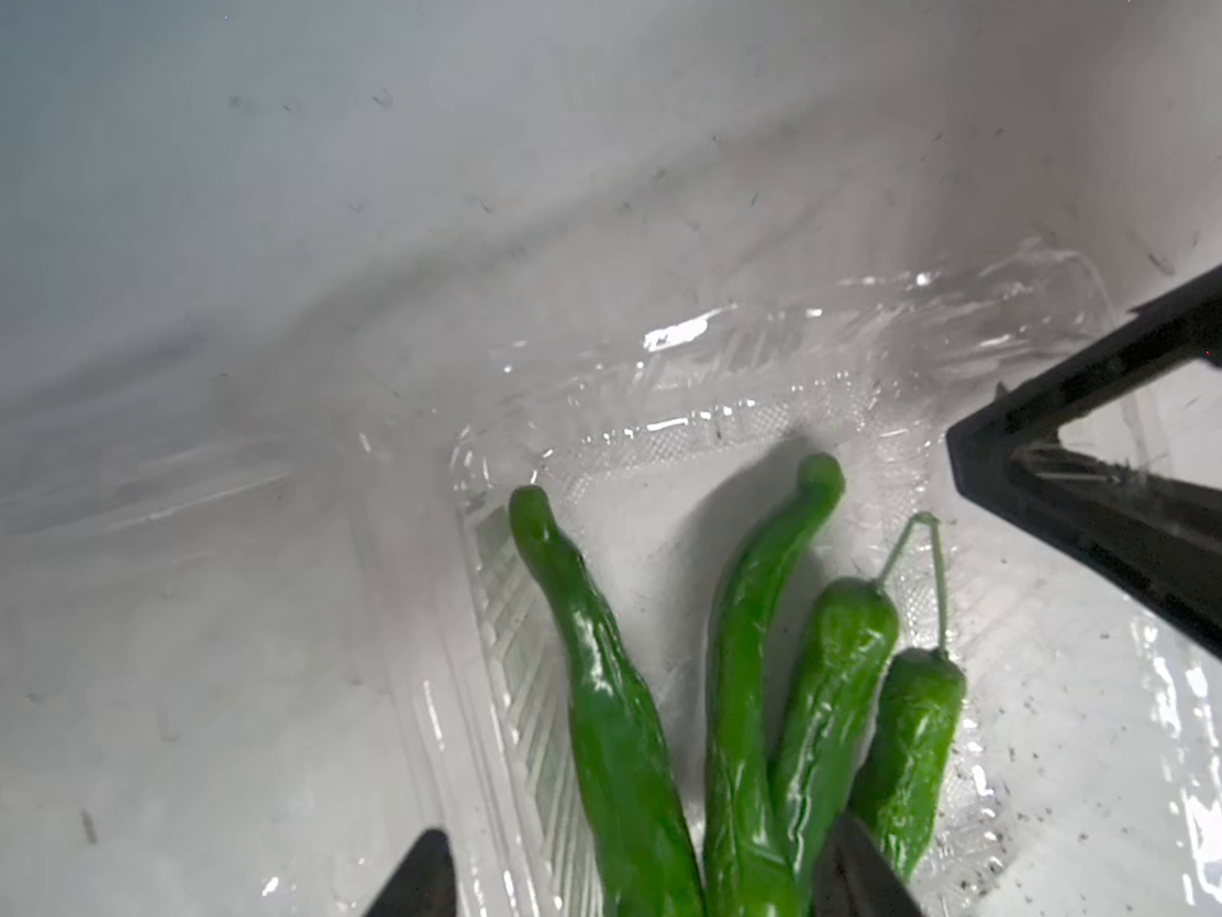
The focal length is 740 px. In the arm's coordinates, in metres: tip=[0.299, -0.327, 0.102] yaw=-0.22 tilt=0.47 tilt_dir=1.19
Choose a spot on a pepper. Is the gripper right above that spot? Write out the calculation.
Pepper: at (619, 742)
Where the gripper would land: (604, 698)
Offset right in the image ≈ 0.003 m
Offset up in the image ≈ -0.008 m
Image right, in the arm's axes = (cos(yaw), sin(yaw)) = (cos(-0.22), sin(-0.22)) = (0.976, -0.218)
Image up, in the arm's axes = (-sin(yaw), cos(yaw)) = (0.218, 0.976)
Move = offset right · image right + offset up · image up = 0.003 · (0.976, -0.218) + (-0.008) · (0.218, 0.976) = (0.001, -0.008) m
Goal = tip + move = (0.299, -0.327) + (0.001, -0.008) = (0.300, -0.335) m
Distance to move = √(0.001² + (-0.008)²) = 0.008 m
Lined up (within 0.02 m)? 0.008 < 0.02, so yes
